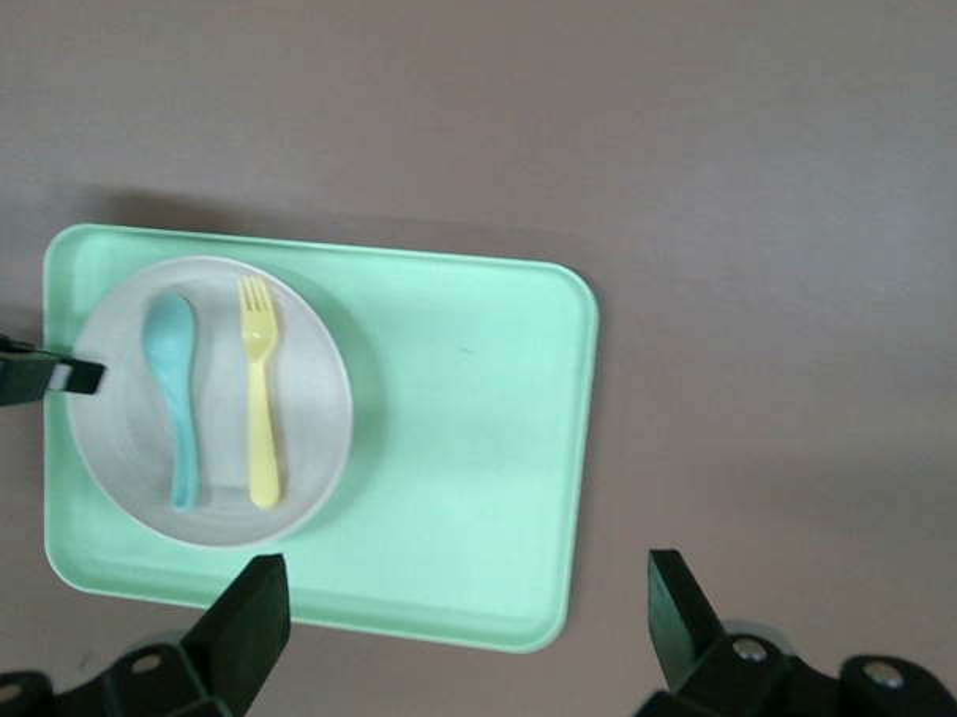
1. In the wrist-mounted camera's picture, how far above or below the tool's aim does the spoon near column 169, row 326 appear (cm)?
up by 4.1
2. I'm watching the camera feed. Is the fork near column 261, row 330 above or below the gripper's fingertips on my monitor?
above
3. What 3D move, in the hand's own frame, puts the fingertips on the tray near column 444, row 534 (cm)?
left by 3.1, down by 10.2, forward by 24.3
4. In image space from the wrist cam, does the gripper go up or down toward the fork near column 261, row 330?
up
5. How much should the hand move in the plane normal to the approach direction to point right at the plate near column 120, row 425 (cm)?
left by 25.6, down by 2.9
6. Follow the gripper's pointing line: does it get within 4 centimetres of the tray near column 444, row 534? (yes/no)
no
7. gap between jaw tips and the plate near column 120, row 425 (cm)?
36.3
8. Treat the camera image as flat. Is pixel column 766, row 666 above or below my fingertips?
below
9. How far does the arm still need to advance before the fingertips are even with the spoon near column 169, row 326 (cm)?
24.4
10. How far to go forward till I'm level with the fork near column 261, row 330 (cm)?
24.7
